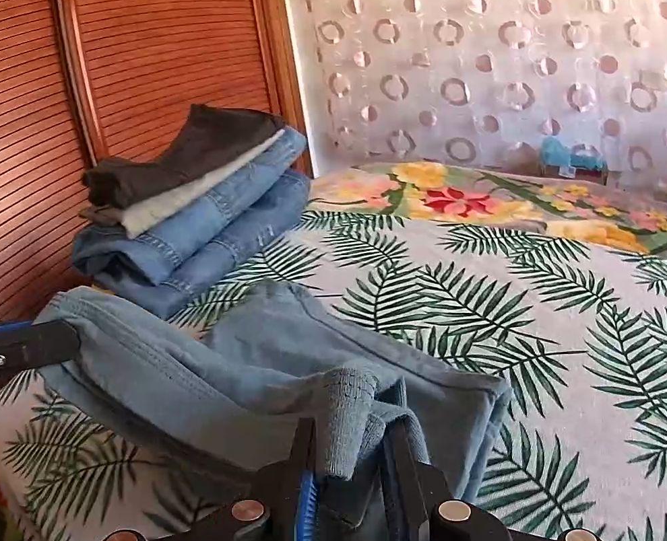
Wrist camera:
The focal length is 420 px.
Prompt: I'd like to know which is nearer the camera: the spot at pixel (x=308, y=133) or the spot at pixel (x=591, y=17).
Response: The spot at pixel (x=591, y=17)

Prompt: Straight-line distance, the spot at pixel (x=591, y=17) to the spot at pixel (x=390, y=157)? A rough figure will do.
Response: 4 ft

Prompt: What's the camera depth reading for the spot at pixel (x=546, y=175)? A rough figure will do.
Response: 6 ft

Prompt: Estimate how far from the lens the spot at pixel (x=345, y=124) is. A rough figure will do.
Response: 7 ft

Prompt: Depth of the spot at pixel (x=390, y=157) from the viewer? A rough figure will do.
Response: 7 ft

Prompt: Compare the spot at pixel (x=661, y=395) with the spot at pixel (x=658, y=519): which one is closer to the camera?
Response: The spot at pixel (x=658, y=519)

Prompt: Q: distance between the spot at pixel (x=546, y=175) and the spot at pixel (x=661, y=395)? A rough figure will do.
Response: 6 ft

